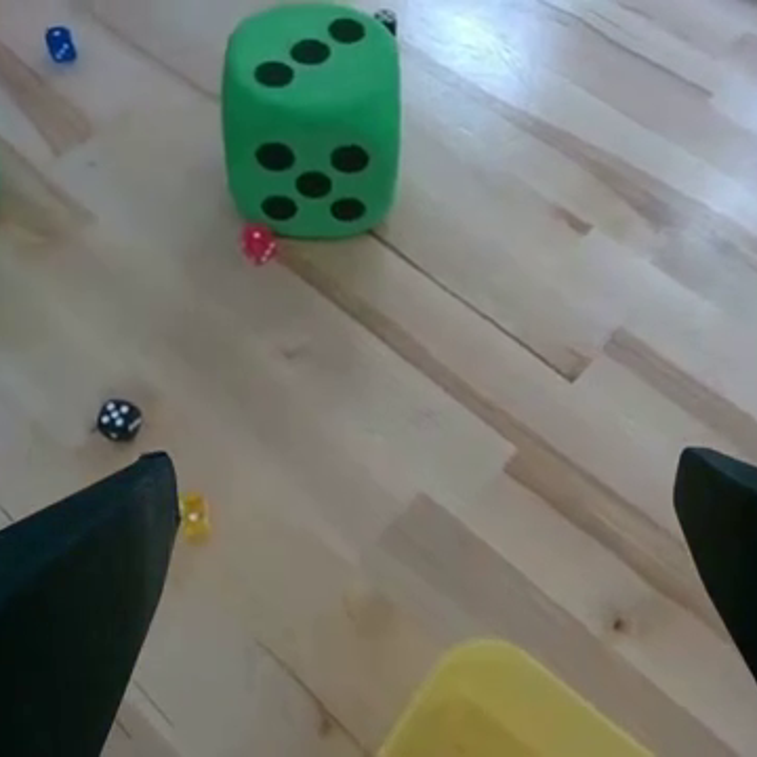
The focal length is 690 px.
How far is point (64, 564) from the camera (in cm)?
7.4
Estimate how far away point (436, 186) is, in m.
0.375
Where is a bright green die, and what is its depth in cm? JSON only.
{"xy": [312, 53], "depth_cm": 29.2}
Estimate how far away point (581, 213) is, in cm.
37.3
